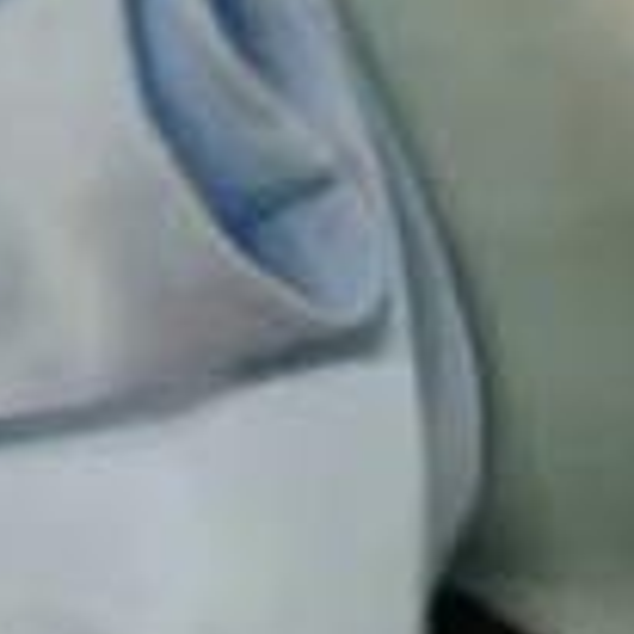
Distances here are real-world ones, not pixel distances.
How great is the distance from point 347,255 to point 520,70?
0.111ft

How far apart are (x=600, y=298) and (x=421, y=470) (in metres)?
0.035

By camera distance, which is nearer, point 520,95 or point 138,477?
point 520,95

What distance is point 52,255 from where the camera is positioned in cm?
19.3

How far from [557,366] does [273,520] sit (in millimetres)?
49

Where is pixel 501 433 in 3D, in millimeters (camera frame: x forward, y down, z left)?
(175, 14, -22)

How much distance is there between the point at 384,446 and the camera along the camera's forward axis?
17.9 centimetres

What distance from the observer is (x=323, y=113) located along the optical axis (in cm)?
16.6

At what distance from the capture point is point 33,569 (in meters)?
0.223

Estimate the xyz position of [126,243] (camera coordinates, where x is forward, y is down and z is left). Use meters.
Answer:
(0.185, -0.010, 0.025)

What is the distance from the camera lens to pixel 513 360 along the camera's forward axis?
16.7cm

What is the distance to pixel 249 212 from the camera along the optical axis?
0.579 feet

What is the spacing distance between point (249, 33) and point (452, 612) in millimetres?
78

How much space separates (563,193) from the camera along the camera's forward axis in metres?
0.153

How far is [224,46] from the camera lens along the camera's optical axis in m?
0.165

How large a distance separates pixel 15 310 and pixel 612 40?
0.097 meters

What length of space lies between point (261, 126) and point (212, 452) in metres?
0.051

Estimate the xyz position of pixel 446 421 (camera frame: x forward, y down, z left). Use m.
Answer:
(0.175, 0.013, -0.016)

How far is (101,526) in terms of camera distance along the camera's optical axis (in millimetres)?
213
